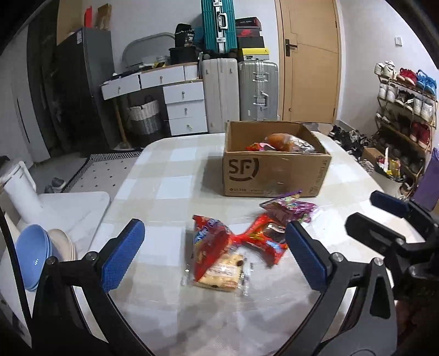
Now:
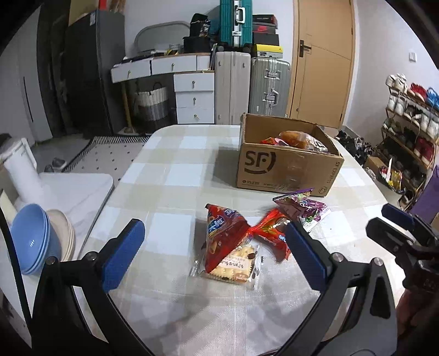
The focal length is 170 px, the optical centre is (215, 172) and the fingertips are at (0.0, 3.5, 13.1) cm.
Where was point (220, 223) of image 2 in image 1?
[204, 233]
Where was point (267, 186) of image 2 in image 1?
[255, 191]
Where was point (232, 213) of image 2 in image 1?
[215, 222]
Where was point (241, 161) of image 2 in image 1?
[225, 169]
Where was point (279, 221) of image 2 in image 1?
[267, 226]
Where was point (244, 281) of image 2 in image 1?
[233, 288]
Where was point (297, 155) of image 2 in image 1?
[280, 159]
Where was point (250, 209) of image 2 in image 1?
[238, 216]
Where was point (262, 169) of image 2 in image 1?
[246, 175]
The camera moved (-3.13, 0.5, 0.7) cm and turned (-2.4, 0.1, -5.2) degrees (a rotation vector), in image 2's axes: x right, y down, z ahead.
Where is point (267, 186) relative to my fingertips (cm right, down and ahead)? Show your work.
Match in image 1: (255, 191)
Lens distortion: too large to triangulate
Depth ≈ 35.9 cm
Right of the camera ≈ 11.4 cm
Down from the camera ≈ 3.0 cm
Offset = (right, down, depth) − fingertips = (11.4, 3.0, 35.9) − (0.0, 3.5, 13.1) = (11.4, -0.5, 22.8) cm
Between the fingers? no
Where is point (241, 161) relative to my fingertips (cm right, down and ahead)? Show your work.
Match in image 1: (225, 169)
Lens distortion: small
Without the rotation = (225, 169) rotated by (2.4, -0.1, 5.2) degrees = (225, 163)
Shift in x = 225 − 241 = -16 px
Pixels from centre = 225 − 215 = 10 px
Depth = (focal length × move right − pixels from centre × move ahead) ÷ shift = (170 × (-3.13) − 10 × 0.7) ÷ (-16) = (-532.1 − 7) ÷ (-16) = -539.1 ÷ (-16) = 33.7 cm
Right of the camera = (x − centre x) × depth ÷ focal length = (241 − 215) × 33.7 ÷ 170 = 5.2 cm
Down from the camera = (y − centre y) × depth ÷ focal length = (161 − 172) × 33.7 ÷ 170 = -2.2 cm
Offset = (right, down, depth) − fingertips = (5.2, -2.2, 33.7) − (0.0, 3.5, 13.1) = (5.2, -5.7, 20.6) cm
Between the fingers? no
